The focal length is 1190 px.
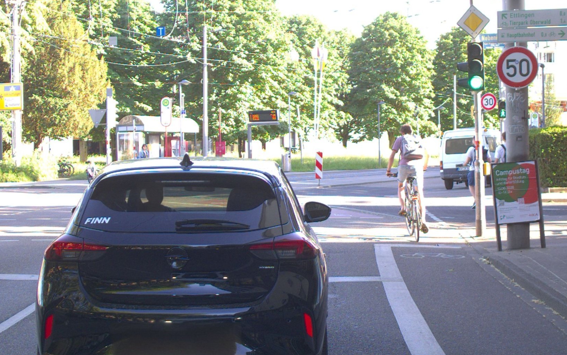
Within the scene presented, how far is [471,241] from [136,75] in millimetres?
60146

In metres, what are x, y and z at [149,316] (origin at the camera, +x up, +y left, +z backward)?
(-0.75, 0.72, -6.42)

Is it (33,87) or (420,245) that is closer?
(420,245)

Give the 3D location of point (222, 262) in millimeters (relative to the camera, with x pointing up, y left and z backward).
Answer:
(-466, 336, -6553)

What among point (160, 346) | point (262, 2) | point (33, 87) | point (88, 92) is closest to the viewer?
point (160, 346)

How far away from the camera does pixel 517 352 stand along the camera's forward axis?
8861mm

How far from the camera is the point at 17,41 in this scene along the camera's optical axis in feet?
189

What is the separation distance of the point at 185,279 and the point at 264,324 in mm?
493

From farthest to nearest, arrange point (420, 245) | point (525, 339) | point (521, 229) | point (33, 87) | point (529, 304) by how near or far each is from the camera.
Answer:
point (33, 87) → point (521, 229) → point (420, 245) → point (529, 304) → point (525, 339)

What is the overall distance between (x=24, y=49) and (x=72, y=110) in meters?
8.09

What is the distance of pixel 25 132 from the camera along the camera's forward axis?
55.0 m

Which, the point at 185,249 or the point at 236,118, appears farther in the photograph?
the point at 236,118

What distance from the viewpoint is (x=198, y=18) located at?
241 ft

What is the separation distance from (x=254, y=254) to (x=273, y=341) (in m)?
0.48

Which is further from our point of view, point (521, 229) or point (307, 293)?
point (521, 229)

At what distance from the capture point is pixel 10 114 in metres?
60.7

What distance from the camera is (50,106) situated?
61.6 m

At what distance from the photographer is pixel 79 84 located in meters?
61.8

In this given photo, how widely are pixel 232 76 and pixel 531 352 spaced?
67.6 metres

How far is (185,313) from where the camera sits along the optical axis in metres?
6.42

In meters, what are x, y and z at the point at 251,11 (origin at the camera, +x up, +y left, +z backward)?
(10.27, 2.02, -73.99)

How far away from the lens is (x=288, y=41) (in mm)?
75083

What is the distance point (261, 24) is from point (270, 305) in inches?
2698
